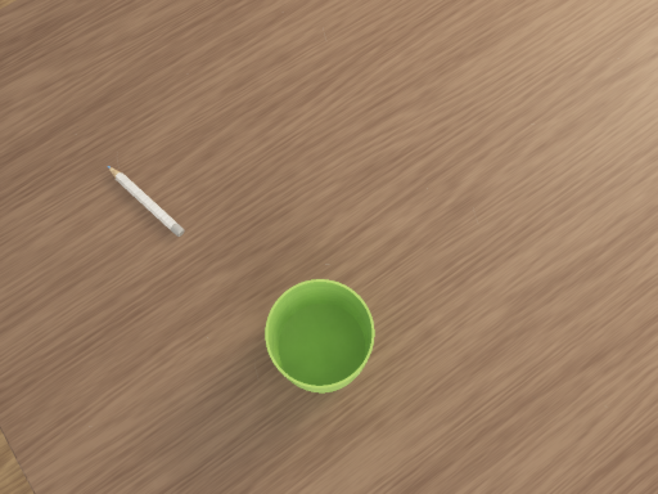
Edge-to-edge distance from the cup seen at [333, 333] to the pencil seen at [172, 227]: 128 mm
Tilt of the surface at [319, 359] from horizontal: 0 degrees
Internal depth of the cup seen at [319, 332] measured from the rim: 74 mm
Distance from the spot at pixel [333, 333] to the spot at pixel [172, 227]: 179 mm
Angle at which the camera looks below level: 73 degrees
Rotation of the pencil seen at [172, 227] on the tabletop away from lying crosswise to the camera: 42 degrees
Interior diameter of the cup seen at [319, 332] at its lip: 80 mm
